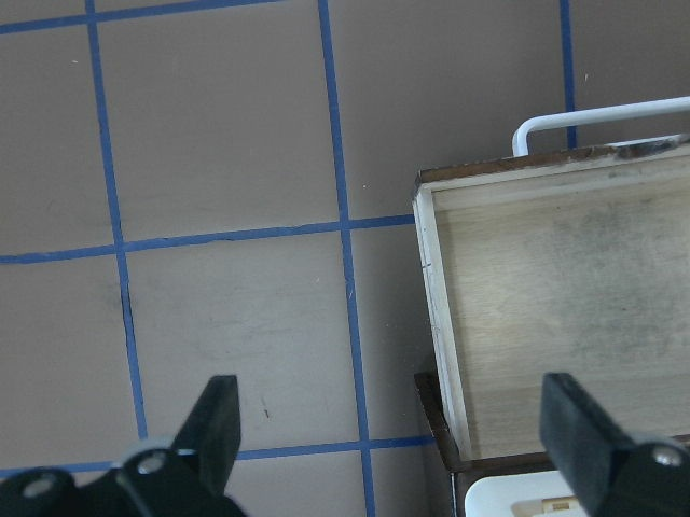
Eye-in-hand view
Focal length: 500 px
* **distance the surface at <101, 150> to the surface at <593, 54>:** 51.6 cm.
* **the surface at <81, 52>–the surface at <361, 449> distance:** 51.2 cm.
* **the surface at <108, 415> ↔ the surface at <16, 333> distance:** 13.2 cm.
* **the surface at <101, 150> depth (from camera):** 52.7 cm.
* **deeper object, the surface at <532, 163> vs the surface at <16, 333>:** The surface at <16, 333>.
* **the surface at <81, 52> distance from viewpoint:** 52.0 cm.
